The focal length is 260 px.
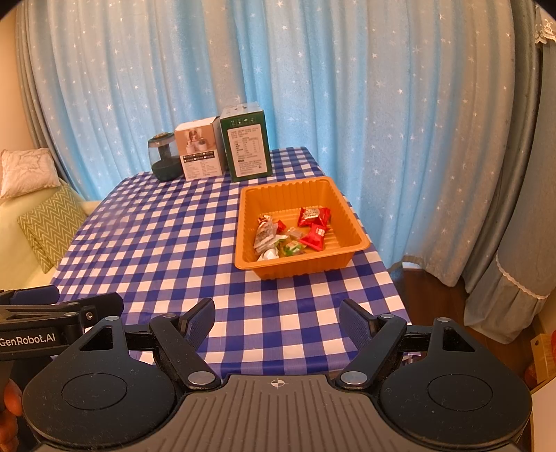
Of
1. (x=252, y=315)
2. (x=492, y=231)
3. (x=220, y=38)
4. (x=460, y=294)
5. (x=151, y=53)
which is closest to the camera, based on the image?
(x=252, y=315)

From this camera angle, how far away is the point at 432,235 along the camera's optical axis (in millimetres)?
1190

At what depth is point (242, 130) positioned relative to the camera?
672 mm

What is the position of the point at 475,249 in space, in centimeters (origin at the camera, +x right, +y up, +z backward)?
(102.7, -4.8, -105.6)

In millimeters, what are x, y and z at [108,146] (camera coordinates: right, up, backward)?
(-905, 507, -1130)

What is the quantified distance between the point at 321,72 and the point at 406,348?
3.330 feet

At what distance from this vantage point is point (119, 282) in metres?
0.47

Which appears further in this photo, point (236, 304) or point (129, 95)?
point (129, 95)

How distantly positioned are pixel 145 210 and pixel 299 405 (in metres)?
0.76

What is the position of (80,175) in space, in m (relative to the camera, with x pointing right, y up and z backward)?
(-1.250, 0.416, -1.273)

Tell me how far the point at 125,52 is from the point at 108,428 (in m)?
1.32

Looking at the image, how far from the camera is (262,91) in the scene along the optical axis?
91.0 centimetres

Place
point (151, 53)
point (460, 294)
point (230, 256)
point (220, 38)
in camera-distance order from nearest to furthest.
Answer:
1. point (230, 256)
2. point (220, 38)
3. point (151, 53)
4. point (460, 294)

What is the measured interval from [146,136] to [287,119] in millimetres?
691

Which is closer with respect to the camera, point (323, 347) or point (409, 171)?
point (323, 347)

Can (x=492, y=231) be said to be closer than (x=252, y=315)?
No

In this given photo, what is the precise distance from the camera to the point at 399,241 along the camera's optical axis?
1220 mm

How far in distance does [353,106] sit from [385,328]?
97.0cm

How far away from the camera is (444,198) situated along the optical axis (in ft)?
3.41

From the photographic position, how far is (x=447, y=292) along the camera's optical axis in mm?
1214

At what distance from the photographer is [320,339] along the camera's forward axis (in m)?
0.34

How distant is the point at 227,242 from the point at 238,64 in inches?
26.94

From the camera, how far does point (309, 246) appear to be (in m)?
0.49
